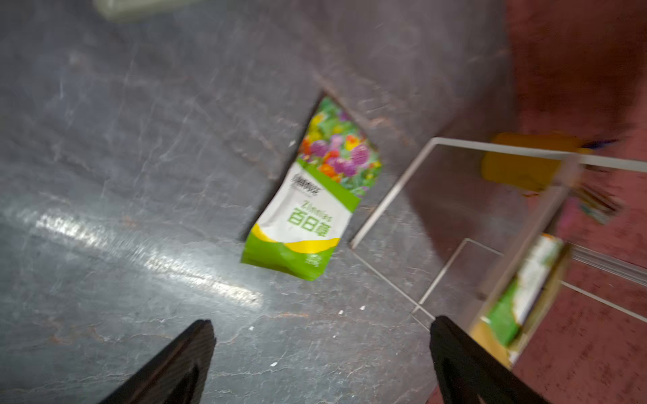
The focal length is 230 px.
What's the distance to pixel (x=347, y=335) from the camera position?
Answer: 38.5 cm
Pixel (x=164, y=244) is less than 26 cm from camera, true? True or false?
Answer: true
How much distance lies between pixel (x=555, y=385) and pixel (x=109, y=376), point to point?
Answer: 99.9 cm
